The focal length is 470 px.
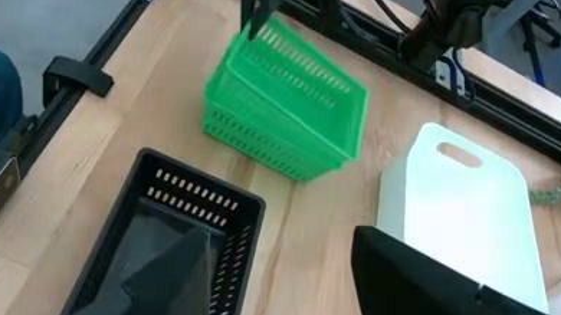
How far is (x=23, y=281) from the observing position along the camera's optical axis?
0.32m

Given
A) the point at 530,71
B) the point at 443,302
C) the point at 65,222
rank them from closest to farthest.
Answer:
the point at 443,302 < the point at 65,222 < the point at 530,71

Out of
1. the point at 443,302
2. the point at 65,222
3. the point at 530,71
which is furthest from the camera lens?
the point at 530,71

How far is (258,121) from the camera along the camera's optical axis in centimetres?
43.7

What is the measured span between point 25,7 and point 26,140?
134.7cm

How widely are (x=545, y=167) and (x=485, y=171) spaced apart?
234 millimetres

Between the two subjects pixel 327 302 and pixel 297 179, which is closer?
pixel 327 302

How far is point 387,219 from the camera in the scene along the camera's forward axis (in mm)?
482

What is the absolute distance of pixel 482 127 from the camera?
69.6 centimetres

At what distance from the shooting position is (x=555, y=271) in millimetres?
593

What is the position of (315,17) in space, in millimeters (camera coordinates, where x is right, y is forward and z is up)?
(46, 638, 188)

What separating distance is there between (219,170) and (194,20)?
211mm

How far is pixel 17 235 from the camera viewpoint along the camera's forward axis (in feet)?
1.10

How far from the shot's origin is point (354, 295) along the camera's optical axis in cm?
44.3

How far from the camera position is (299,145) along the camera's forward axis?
44.7 centimetres

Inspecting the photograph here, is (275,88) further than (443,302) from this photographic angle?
Yes

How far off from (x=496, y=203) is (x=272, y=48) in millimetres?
299

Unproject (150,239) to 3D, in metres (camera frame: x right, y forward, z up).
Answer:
(-0.109, 0.378, -0.068)

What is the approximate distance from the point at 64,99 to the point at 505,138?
600 mm

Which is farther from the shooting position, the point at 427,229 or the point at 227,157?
the point at 427,229

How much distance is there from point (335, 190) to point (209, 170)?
14.2 cm

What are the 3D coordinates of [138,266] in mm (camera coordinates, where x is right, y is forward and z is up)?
(-114, 362, -87)

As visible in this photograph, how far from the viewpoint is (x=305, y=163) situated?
465 mm
